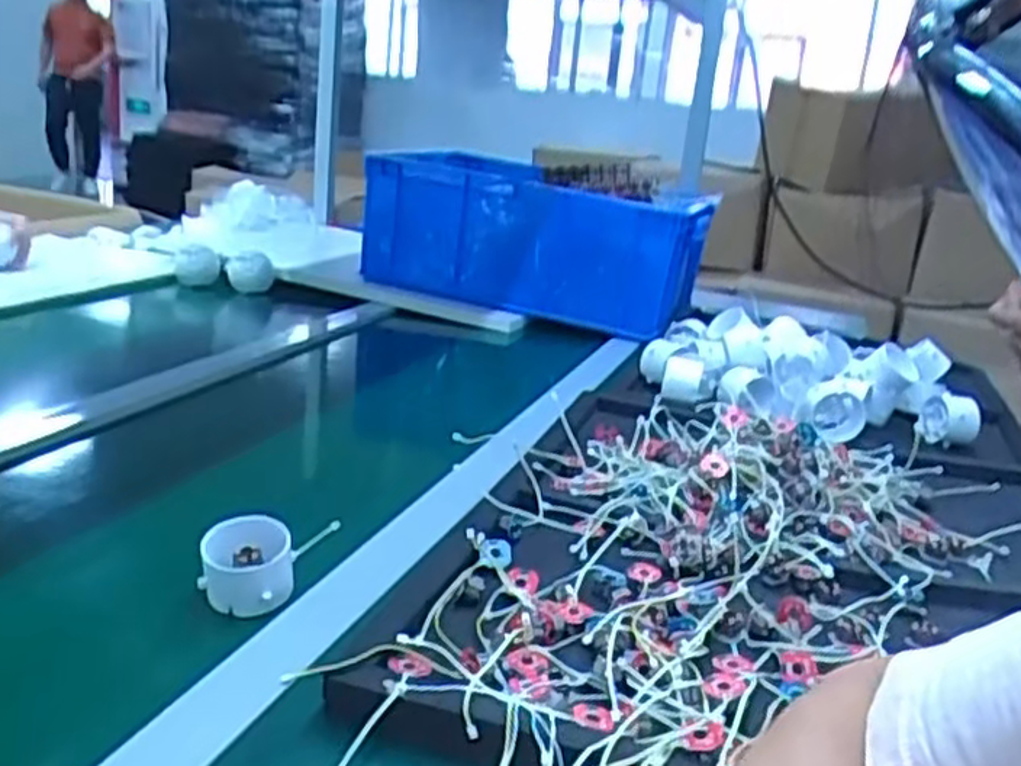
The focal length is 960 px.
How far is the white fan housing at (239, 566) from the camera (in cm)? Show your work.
Edge pixels: (245, 515), (245, 618)
Physical size ≈ 6.0 cm
Apparent size = 618 − 515 = 103 px
Distance = focal length × physical size / apparent size = 960 × 6.0 / 103 = 55.9 cm
